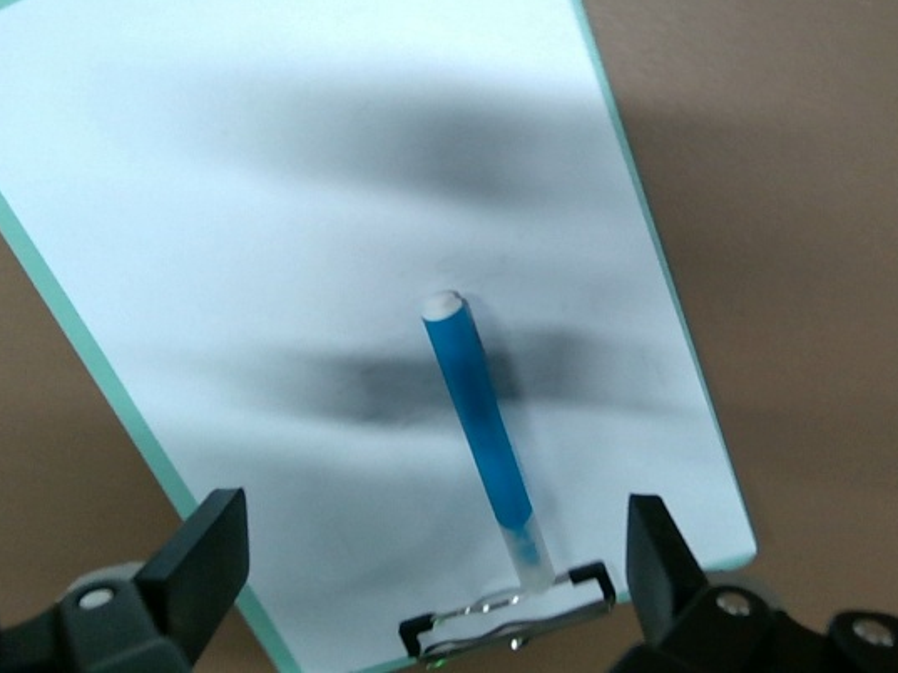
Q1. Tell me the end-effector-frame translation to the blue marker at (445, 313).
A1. 3 millimetres left, 37 millimetres up and 73 millimetres forward

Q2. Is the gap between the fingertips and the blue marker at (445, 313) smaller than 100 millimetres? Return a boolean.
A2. True

